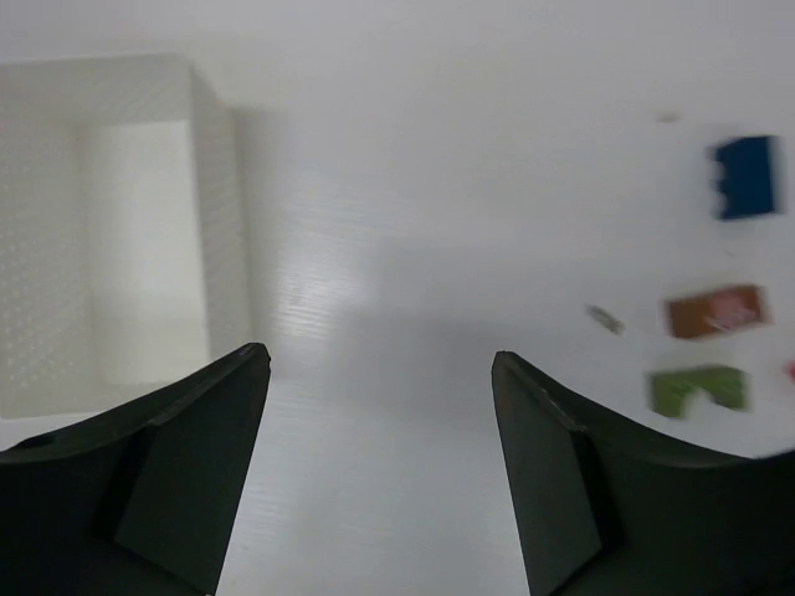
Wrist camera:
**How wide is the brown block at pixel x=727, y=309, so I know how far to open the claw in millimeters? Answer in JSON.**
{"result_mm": 32}

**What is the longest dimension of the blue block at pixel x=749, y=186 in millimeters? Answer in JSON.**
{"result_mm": 58}

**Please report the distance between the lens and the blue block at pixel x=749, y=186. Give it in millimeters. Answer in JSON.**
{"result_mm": 361}

